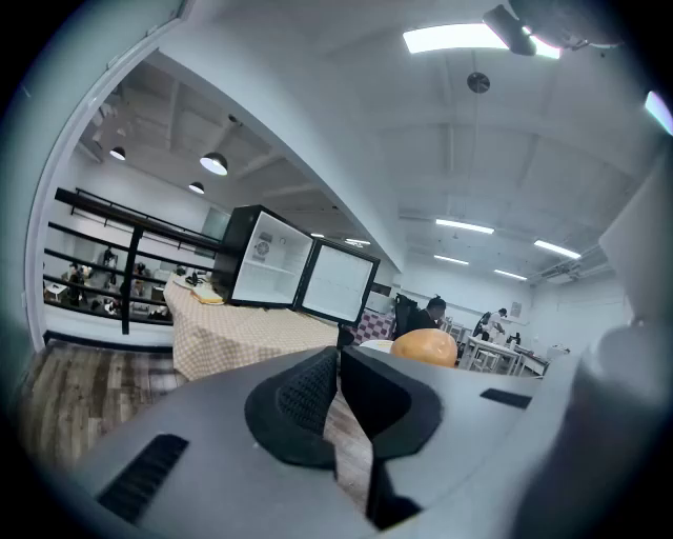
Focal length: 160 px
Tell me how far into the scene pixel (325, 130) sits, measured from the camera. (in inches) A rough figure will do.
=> Around 69 in.
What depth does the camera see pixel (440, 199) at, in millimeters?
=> It's 3340 mm away.
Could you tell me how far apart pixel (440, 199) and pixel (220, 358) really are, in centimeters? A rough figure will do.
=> My estimate is 460 cm.
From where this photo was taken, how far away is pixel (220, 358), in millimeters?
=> Estimated at 413 mm.
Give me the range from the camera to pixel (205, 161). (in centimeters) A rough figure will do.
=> Its depth is about 220 cm.
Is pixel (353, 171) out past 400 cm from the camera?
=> No.
